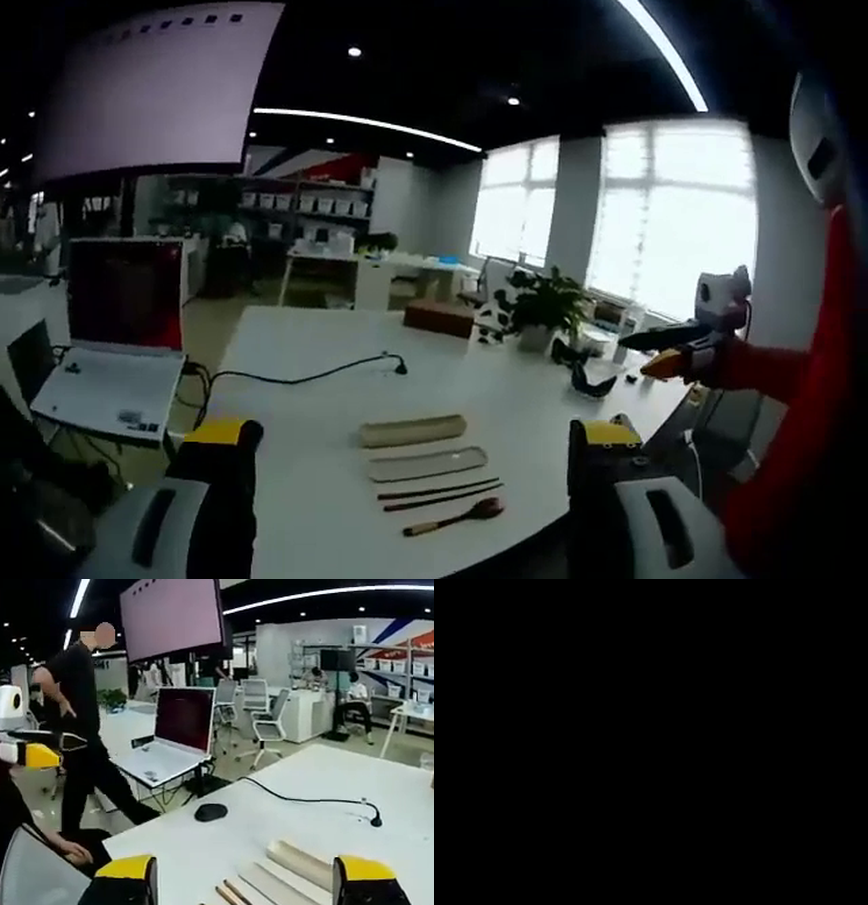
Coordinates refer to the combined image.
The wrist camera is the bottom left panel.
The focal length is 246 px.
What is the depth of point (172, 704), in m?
1.00
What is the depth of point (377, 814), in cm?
62.8
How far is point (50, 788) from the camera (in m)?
2.50
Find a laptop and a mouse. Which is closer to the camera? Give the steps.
Laptop: pixel (166, 743), depth ≈ 102.2 cm
Mouse: pixel (212, 812), depth ≈ 72.5 cm
Depths: 72.5 < 102.2
Closer: mouse
